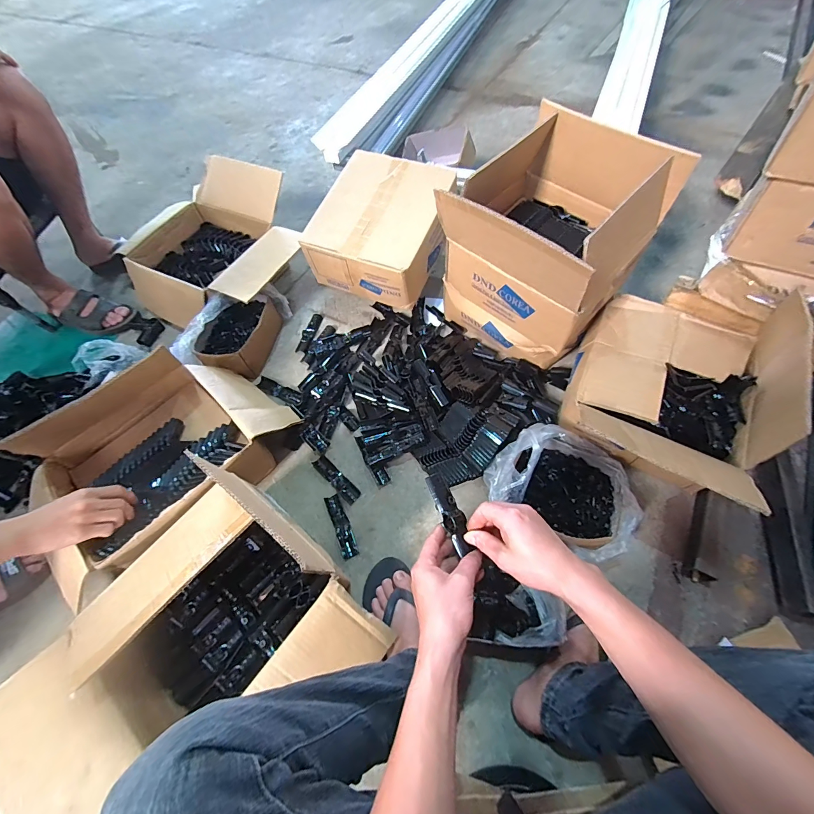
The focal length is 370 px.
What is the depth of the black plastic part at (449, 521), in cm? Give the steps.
Edges: (431, 474), (469, 553)
Physical size ≈ 11.4 cm
Apparent size = √((469 − 431)² + (553 − 474)²) = 88 px
Distance = focal length × physical size / apparent size = 370 × 11.4 / 88 = 47.9 cm
